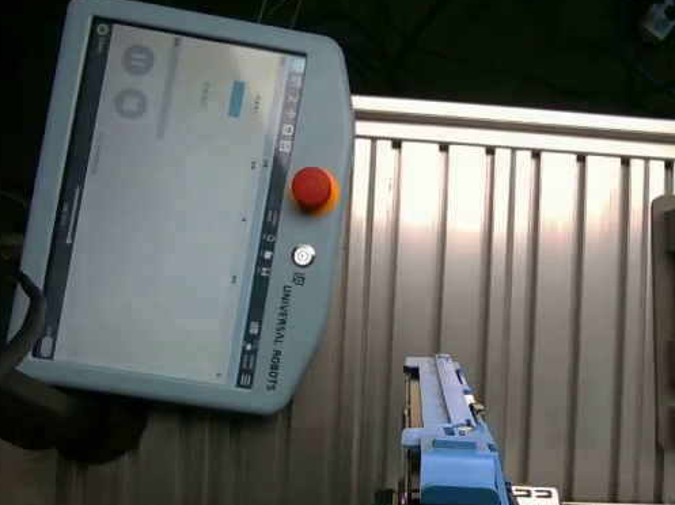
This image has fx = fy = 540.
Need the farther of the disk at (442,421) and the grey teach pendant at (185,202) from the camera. The more distant is the grey teach pendant.
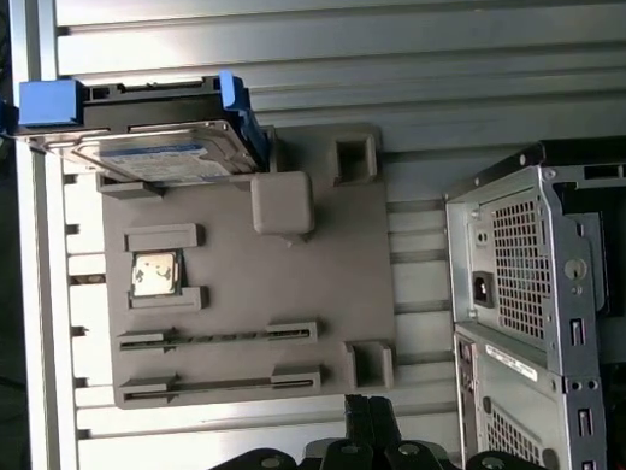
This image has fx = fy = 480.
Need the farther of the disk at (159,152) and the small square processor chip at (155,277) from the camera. The more distant is the small square processor chip.
